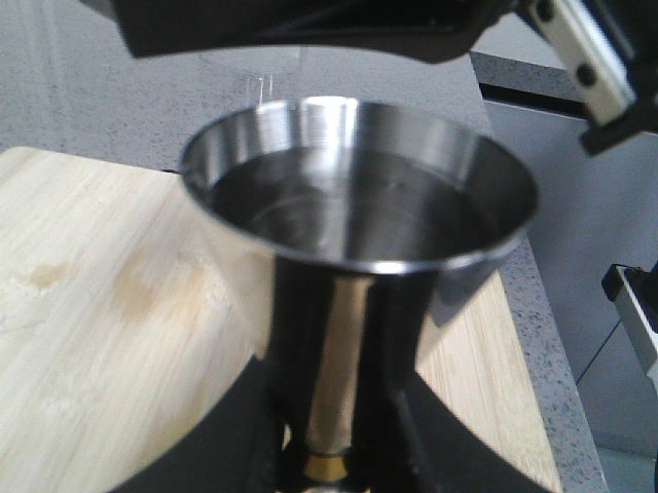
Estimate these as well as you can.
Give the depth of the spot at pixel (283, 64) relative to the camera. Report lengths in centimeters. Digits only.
53.0
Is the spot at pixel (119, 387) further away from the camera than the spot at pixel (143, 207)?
No
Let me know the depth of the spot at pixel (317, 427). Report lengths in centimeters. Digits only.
7.9
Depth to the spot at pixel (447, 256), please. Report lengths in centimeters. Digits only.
9.2
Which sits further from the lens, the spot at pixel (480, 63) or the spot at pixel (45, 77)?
spot at pixel (480, 63)
